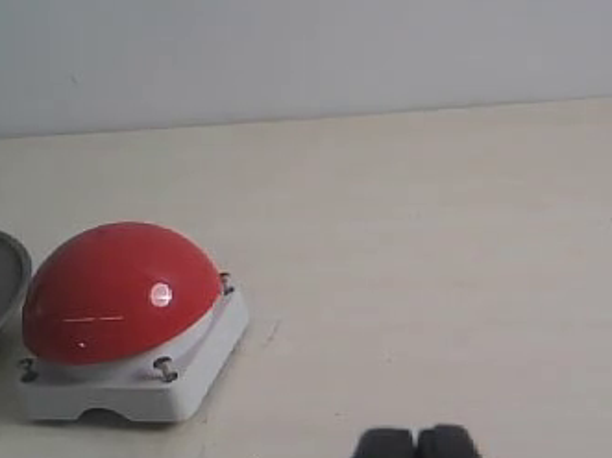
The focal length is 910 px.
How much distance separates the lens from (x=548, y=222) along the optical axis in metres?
0.518

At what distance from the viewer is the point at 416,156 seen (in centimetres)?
62.1

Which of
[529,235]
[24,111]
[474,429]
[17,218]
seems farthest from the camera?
[24,111]

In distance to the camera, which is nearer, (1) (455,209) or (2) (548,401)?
(2) (548,401)

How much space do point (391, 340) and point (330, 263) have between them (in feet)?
0.281

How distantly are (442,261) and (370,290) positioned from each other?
0.046 metres

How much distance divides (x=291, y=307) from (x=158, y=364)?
9.9 cm

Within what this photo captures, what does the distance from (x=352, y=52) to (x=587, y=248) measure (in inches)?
10.39

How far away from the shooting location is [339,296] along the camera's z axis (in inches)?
19.37

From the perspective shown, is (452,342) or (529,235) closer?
(452,342)

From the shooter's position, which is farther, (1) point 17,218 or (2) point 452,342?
(1) point 17,218

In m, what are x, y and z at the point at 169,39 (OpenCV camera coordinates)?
(-0.101, -0.141, 0.700)

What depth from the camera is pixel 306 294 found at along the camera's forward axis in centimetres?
49.8

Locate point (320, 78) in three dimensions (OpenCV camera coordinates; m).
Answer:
(0.011, -0.114, 0.693)

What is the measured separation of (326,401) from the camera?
41.8cm

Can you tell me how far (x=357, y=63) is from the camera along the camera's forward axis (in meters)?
0.680

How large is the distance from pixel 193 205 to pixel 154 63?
0.155 metres

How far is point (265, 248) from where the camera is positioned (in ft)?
1.804

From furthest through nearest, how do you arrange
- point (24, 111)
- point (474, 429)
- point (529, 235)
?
point (24, 111)
point (529, 235)
point (474, 429)

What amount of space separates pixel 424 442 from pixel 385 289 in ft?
1.245

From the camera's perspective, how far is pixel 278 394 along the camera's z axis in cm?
43.0

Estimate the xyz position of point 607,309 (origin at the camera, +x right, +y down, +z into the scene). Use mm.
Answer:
(149, 40, 438)

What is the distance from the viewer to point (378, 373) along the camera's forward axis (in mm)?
428
